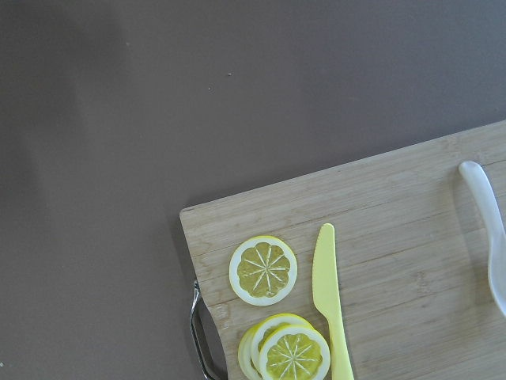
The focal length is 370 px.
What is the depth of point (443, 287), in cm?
32.5
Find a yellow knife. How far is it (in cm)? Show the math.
Location: (326, 288)
Endpoints: (314, 304), (339, 301)
Size in the image = √((339 − 314)² + (304 − 301)²) = 25 px
Actual size ≈ 2.1 cm
Distance = focal length × actual size / size in the image = 370 × 2.1 / 25 = 31.1 cm
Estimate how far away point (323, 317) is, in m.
0.316
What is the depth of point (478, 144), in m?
0.326
